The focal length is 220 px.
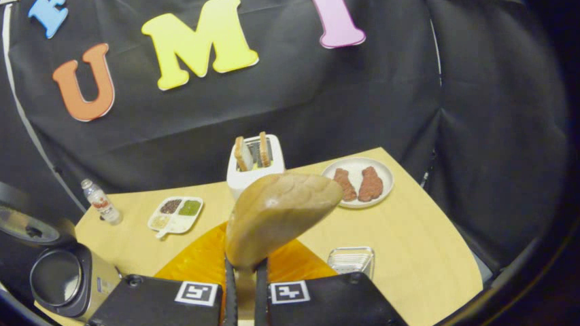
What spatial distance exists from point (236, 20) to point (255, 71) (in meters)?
0.209

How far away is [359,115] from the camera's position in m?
0.761

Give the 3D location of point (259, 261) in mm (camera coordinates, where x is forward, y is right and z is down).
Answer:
(96, -12, 55)

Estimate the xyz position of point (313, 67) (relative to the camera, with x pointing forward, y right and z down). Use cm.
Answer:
(65.0, 8.9, -34.6)

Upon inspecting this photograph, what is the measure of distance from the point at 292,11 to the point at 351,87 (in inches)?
14.00

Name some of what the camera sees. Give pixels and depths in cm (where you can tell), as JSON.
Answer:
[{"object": "chopstick holder", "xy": [351, 259]}, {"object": "open rice cooker", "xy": [66, 277]}, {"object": "plate", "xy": [357, 182], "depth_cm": 58.2}, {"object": "toaster", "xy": [253, 161], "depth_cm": 51.2}, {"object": "small divided dish", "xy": [174, 213], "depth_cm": 55.7}, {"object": "table", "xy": [415, 276]}]

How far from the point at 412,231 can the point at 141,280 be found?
0.495 meters

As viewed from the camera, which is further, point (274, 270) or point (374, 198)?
point (374, 198)

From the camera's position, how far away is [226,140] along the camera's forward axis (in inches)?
28.49

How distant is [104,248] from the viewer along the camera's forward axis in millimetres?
426

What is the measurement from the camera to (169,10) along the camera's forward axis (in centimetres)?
46.2

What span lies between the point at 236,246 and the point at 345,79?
2.396 ft

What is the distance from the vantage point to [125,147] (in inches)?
25.60

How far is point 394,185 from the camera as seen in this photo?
1.797ft

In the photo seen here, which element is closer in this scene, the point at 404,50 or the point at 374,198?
the point at 374,198

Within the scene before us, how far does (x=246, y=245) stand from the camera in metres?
0.086

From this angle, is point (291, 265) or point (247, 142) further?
point (247, 142)

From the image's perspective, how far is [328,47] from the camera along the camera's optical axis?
62.4 centimetres
